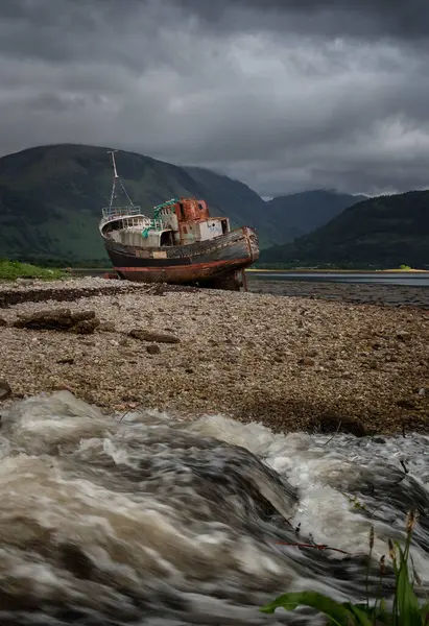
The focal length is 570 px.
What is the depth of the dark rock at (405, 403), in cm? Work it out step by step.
Endpoints: (396, 402), (415, 404)
Physical size ≈ 35.4 cm
Size in pixels = √((415 - 396)² + (404 - 402)²) = 19 px
Depth = focal length × physical size / size in pixels = 570 × 35.4 / 19 = 1062.0 cm
